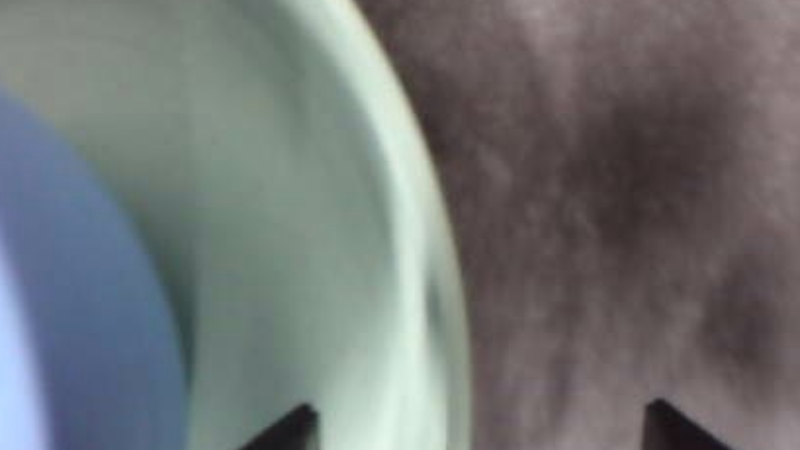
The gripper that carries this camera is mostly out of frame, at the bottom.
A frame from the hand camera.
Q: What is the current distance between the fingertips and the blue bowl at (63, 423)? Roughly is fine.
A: about 5 cm
